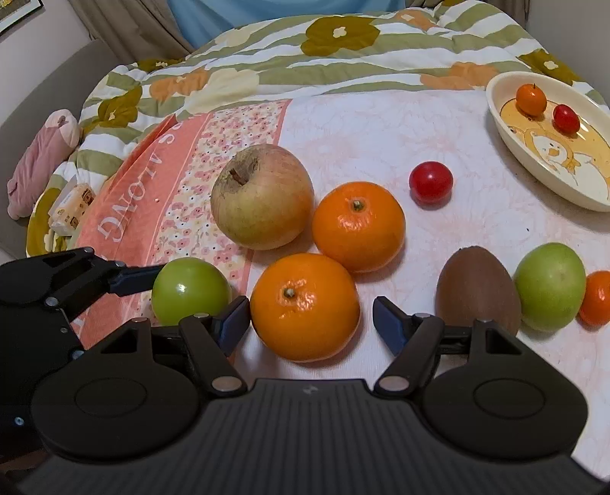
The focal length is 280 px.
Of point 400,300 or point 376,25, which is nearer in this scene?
point 400,300

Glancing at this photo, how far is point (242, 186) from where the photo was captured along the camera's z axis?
17.3 centimetres

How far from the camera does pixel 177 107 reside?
0.788 meters

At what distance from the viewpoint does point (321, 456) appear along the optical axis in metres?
0.037

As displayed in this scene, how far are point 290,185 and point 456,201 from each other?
130 mm

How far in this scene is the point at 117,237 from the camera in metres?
0.232

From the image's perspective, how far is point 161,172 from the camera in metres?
0.298

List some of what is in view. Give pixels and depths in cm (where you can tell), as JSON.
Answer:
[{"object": "small red fruit", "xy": [566, 118]}, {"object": "cream dish", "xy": [507, 141], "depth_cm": 19.1}, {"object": "bed", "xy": [362, 126], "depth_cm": 26.7}]

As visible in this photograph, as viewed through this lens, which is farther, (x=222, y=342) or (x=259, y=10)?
(x=259, y=10)

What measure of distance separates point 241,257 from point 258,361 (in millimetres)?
82

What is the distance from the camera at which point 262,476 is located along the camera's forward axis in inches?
1.27

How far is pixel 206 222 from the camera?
0.807 ft

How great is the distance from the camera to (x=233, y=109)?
13.80 inches

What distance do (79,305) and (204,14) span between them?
161.4cm

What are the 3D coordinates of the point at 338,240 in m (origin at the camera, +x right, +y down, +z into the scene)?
(0.017, 0.002, 0.165)

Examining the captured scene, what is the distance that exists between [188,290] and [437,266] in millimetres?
157

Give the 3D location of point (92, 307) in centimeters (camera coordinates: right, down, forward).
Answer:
(-18.8, 6.2, 18.8)

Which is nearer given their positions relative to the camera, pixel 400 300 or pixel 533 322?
pixel 533 322
